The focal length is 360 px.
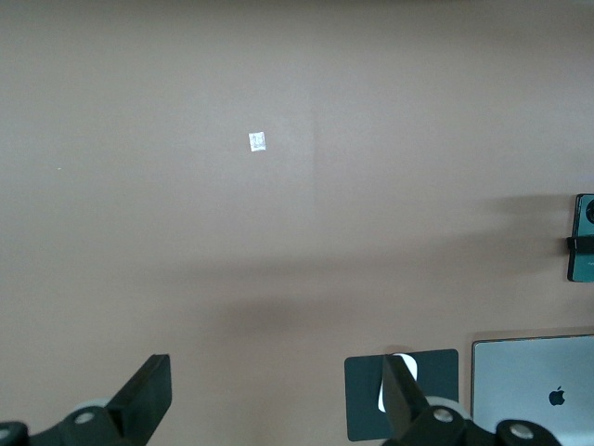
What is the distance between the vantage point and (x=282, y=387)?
2.109ft

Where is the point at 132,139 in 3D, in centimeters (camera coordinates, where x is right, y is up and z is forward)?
(-27.4, 14.2, 58.4)

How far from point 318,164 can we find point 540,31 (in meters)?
0.43

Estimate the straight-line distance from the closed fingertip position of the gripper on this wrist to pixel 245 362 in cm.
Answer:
51.1

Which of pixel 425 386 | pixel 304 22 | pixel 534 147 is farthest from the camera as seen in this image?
pixel 425 386

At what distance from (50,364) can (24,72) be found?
1.600 feet

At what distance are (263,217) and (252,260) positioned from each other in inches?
2.97

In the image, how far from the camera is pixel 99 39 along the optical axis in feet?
1.85

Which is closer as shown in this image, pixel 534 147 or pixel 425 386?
pixel 534 147

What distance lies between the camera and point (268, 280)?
62.1 cm

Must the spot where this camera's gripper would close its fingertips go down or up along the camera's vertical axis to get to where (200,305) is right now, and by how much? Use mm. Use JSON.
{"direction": "down", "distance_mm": 73}

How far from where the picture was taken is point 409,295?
63.5 centimetres

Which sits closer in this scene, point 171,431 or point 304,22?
point 304,22

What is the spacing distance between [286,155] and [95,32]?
1.172 feet

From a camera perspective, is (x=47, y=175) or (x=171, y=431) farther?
(x=171, y=431)

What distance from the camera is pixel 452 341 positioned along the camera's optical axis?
2.124 feet

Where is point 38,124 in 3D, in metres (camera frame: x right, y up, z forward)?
(-0.422, 0.166, 0.575)

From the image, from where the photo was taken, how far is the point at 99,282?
608 millimetres

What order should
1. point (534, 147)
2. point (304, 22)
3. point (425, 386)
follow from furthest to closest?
point (425, 386) > point (534, 147) > point (304, 22)

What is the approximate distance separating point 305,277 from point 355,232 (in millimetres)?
114

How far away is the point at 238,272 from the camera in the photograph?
0.62m

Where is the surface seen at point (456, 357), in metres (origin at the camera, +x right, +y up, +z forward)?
(0.284, -0.237, 0.650)

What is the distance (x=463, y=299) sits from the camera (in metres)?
0.64

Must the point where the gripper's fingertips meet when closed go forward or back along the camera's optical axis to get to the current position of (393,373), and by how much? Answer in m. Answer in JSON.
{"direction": "back", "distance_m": 0.030}

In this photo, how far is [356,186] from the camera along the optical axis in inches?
23.98

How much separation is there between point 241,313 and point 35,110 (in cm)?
47.1

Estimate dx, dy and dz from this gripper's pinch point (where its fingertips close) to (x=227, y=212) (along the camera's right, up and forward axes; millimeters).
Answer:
(-111, 87, 440)
